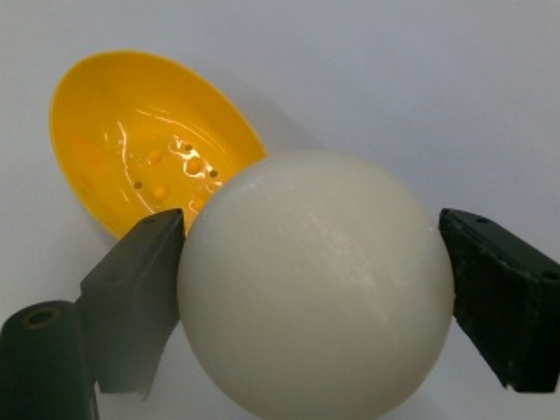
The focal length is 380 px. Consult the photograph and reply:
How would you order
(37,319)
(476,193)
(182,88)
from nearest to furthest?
(37,319) → (182,88) → (476,193)

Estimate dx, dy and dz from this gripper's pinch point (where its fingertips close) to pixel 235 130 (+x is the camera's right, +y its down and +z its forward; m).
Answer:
(-0.029, -0.044, 0.065)

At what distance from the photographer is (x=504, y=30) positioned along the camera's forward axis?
245mm

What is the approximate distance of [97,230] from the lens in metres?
0.21

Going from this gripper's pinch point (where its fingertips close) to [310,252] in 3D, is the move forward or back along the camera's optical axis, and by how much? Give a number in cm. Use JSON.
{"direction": "back", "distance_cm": 3.4}

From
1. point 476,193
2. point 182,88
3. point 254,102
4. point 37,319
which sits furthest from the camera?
point 254,102

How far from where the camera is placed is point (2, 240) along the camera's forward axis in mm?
211

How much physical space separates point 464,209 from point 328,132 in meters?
0.09

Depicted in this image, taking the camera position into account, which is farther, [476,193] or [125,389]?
[476,193]

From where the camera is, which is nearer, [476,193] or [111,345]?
[111,345]

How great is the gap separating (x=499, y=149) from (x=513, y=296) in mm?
177

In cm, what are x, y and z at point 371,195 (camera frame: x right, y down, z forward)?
(2.1, -0.3, 8.5)

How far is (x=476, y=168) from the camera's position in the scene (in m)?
0.21

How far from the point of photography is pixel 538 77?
9.16 inches

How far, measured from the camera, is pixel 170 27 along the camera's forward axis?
0.839ft

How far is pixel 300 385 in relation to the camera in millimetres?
78

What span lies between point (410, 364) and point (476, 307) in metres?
0.02

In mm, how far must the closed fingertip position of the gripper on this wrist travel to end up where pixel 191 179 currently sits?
99

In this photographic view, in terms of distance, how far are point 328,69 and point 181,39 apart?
0.10 metres

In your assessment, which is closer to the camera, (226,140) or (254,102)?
(226,140)

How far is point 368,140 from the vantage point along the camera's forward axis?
223mm

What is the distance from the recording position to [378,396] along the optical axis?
0.259 feet

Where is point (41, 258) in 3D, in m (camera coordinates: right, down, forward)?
(-0.131, 0.026, 0.207)

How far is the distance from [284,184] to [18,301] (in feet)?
0.62

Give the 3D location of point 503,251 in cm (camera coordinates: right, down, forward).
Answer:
(4.4, 0.8, 7.5)

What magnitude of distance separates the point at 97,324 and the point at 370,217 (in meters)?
0.06

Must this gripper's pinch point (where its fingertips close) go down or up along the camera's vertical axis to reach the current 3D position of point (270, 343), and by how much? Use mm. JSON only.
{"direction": "down", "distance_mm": 21}
